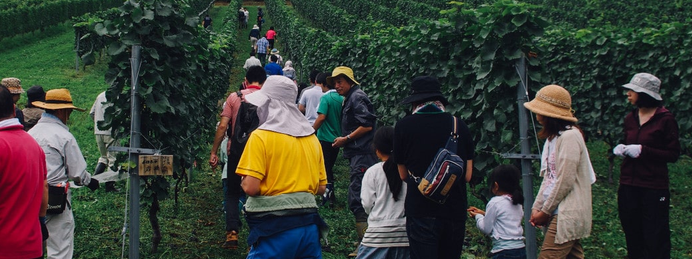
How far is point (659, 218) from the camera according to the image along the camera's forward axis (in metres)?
5.20

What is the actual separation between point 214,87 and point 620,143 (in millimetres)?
7665

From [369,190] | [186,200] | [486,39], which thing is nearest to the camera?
[369,190]

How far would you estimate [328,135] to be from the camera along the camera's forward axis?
8130 mm

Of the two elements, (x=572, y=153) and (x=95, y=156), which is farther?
(x=95, y=156)

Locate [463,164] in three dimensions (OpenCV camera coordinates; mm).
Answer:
(811, 241, 4309)

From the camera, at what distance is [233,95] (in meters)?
6.89

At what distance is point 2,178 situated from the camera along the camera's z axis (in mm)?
3644

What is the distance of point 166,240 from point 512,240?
3916 millimetres

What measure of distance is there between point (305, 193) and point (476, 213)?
1621mm

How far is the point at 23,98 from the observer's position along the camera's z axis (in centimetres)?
1677

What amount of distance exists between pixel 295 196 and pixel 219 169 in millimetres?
7481

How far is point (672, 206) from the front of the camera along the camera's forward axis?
373 inches

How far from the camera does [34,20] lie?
32.1 m

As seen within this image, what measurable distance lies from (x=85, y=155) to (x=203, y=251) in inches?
216

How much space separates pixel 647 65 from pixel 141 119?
25.0 ft

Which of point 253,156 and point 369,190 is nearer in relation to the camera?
point 253,156

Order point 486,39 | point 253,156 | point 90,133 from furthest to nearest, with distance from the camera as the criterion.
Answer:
1. point 90,133
2. point 486,39
3. point 253,156

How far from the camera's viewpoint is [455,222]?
4.41m

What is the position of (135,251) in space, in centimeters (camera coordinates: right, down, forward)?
(-172, 100, 507)

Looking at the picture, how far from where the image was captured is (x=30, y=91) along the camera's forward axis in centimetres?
571

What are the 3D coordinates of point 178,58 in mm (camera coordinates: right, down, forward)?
(-1580, -671, 5845)

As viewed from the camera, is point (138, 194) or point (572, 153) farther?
point (138, 194)
